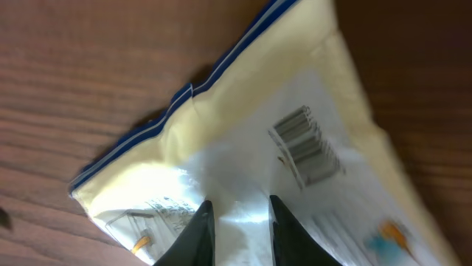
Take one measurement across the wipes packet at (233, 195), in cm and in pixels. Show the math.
Physical size ≈ 14.7 cm
Opposite edges: (125, 248), (376, 126)
Size in the image = √((376 − 125)² + (248 − 126)²) = 279 px
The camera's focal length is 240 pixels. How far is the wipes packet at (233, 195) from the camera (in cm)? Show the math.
Distance from the camera = focal length × physical size / size in the image = 240 × 14.7 / 279 = 12.6 cm
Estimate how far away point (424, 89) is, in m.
0.109
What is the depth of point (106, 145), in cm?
12.7
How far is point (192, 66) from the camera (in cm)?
11.5
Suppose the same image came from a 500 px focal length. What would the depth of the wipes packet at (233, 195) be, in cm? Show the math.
Distance from the camera = focal length × physical size / size in the image = 500 × 14.7 / 279 = 26.3 cm
